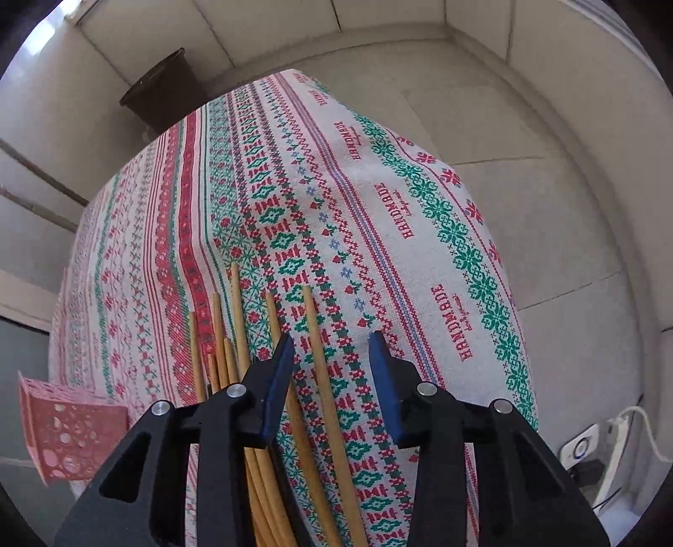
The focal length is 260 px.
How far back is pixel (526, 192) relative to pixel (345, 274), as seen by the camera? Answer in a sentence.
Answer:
It's 24.3cm farther away.
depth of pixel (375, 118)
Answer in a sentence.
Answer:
It's about 52.6cm away.
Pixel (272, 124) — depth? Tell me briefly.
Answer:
19.3cm from the camera.
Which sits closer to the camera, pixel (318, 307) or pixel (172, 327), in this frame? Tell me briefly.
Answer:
Going with pixel (318, 307).
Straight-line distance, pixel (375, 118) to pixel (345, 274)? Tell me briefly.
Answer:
Estimated: 54.8cm.
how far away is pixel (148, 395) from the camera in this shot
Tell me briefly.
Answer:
About 14.8cm.
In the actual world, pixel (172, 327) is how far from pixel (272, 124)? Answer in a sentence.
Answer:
I get 18.3cm.
